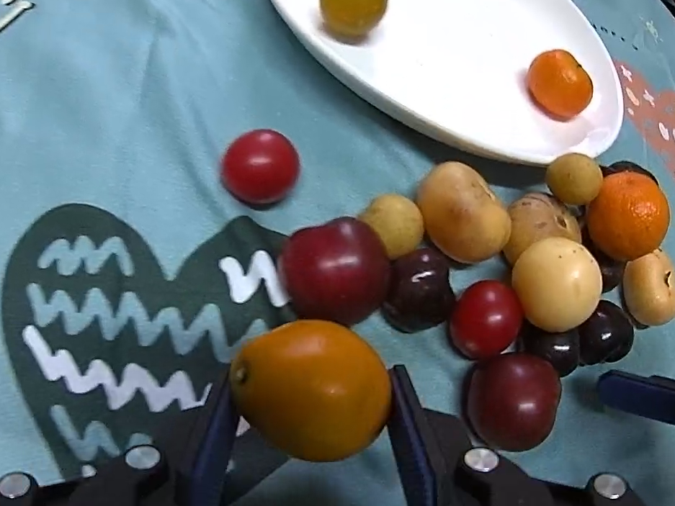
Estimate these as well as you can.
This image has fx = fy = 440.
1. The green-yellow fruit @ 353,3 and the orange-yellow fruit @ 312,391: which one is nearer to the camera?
The orange-yellow fruit.
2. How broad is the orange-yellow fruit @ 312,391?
0.04 m.
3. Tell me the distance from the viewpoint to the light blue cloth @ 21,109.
0.17 m.
